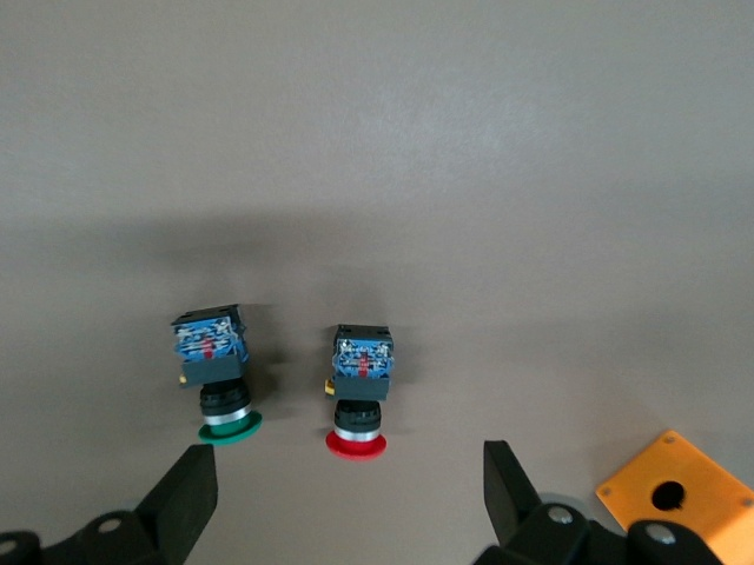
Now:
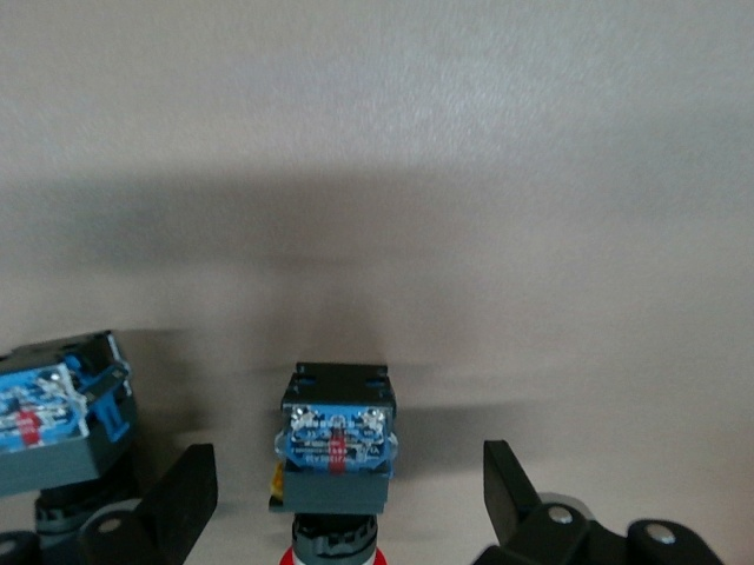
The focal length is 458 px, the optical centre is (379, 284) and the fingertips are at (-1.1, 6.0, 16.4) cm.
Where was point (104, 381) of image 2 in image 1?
[238, 330]
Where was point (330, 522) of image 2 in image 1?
[357, 404]
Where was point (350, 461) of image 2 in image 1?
[370, 370]
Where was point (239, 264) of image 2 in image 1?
[308, 267]
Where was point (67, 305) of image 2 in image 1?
[216, 289]
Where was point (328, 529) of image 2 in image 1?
[356, 409]
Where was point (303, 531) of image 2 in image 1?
[343, 409]
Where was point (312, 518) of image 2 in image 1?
[348, 402]
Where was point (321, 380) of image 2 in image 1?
[353, 332]
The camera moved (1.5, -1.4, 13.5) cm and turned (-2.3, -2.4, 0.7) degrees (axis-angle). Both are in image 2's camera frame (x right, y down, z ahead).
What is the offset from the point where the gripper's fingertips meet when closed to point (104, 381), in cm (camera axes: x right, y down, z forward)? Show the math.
Match in image 1: (238, 330)
Lens distortion: small
With the camera's turn undone = (238, 330) rotated by (2.3, 2.4, -0.7) degrees = (260, 313)
Disparity in x = 260 − 104 = 156 px
Pixels from centre = 260 − 379 = -119 px
Depth = (focal length × move right − pixels from centre × move ahead) ÷ disparity = (458 × 1.5 − (-119) × 13.5) ÷ 156 = (687 − (-1606.5)) ÷ 156 = 2293.5 ÷ 156 = 14.7 cm
Right of the camera ≈ -9.0 cm
Down from the camera ≈ 3.2 cm
From the fingertips = (right, down, depth) − fingertips = (-9.0, 3.2, 14.7) − (-1.1, 6.0, 16.4) = (-7.9, -2.8, -1.7) cm
Is that point where the fingertips would close? no
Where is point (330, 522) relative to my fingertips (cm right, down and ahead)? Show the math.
Match in image 1: (357, 404)
Lens distortion: small
With the camera's turn undone = (357, 404) rotated by (2.3, 2.4, -0.7) degrees = (378, 385)
Disparity in y = 385 − 522 = -137 px
Pixels from centre = 385 − 284 = 101 px
Depth = (focal length × move down − pixels from centre × move ahead) ÷ disparity = (458 × (-1.4) − 101 × 13.5) ÷ (-137) = (-641.2 − 1363.5) ÷ (-137) = -2004.7 ÷ (-137) = 14.6 cm
Right of the camera = (x − centre x) × depth ÷ focal length = (330 − 379) × 14.6 ÷ 458 = -1.6 cm
Down from the camera = (y − centre y) × depth ÷ focal length = (522 − 284) × 14.6 ÷ 458 = 7.6 cm
From the fingertips = (right, down, depth) − fingertips = (-1.6, 7.6, 14.6) − (-1.1, 6.0, 16.4) = (-0.5, 1.6, -1.8) cm
Is that point where the fingertips would close? maybe
